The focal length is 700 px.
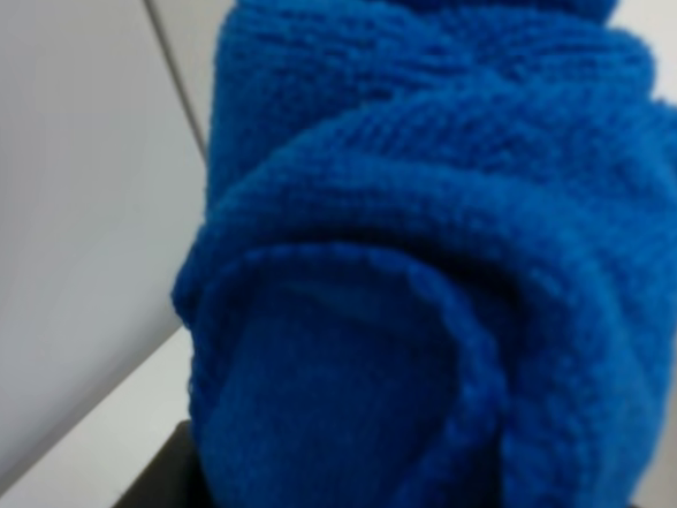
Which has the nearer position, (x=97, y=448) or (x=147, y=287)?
(x=97, y=448)

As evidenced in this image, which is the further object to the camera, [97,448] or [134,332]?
[134,332]

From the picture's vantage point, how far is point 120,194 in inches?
15.00

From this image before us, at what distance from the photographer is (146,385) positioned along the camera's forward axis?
13.33 inches

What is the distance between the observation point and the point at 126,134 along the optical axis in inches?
15.39

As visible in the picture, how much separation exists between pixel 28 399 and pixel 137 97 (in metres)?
0.173

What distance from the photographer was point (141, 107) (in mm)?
399

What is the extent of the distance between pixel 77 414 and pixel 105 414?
3.4 cm

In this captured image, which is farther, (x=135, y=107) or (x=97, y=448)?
(x=135, y=107)

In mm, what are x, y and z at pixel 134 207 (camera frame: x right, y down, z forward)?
(-112, -25, 384)

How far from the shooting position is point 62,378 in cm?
36.2

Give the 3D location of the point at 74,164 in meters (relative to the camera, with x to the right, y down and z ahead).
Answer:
(-0.138, -0.047, 0.369)

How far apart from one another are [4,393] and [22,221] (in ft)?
0.278

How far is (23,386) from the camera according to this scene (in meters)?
0.351

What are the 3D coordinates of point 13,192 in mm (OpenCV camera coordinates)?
(-160, -30, 346)

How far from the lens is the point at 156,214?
1.285 feet

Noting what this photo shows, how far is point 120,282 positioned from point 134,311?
0.78 inches

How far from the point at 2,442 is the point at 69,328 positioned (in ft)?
0.206

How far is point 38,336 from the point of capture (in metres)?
0.356

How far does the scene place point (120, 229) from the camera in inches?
14.86

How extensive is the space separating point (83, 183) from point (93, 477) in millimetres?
151
